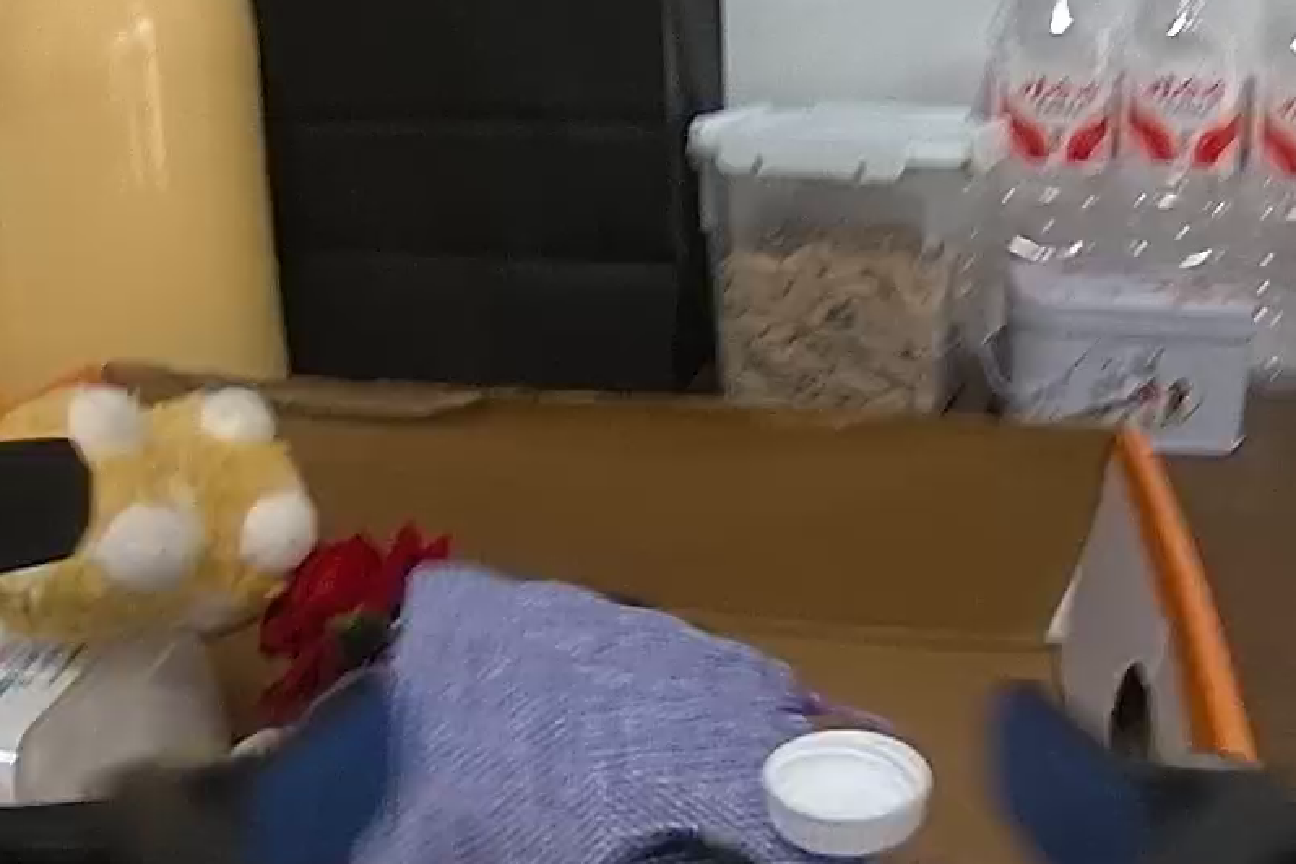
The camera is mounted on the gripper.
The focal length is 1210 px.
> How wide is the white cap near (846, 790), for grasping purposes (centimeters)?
3.0 centimeters
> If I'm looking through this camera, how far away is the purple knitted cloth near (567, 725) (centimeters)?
23.3 centimeters
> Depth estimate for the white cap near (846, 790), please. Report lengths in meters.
0.213 meters
